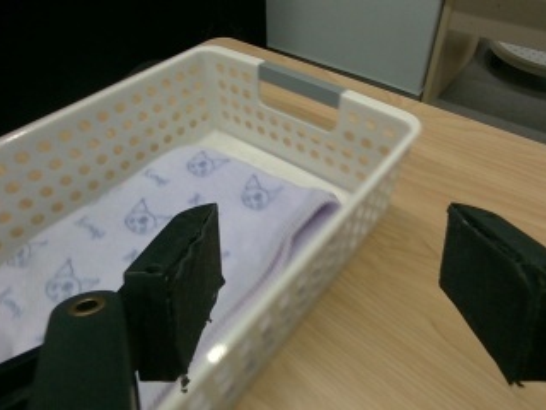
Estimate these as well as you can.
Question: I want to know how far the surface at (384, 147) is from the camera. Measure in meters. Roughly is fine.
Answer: 0.26 m

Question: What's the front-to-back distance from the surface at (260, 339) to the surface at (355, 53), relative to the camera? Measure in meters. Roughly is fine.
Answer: 1.22 m

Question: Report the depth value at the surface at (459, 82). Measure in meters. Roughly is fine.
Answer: 1.52 m

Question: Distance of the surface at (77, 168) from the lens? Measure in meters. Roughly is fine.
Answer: 0.29 m

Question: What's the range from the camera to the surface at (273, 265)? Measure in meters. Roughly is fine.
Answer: 0.24 m

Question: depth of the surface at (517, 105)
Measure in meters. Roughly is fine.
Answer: 1.39 m

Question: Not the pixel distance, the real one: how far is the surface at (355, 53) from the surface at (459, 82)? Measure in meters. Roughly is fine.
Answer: 0.50 m

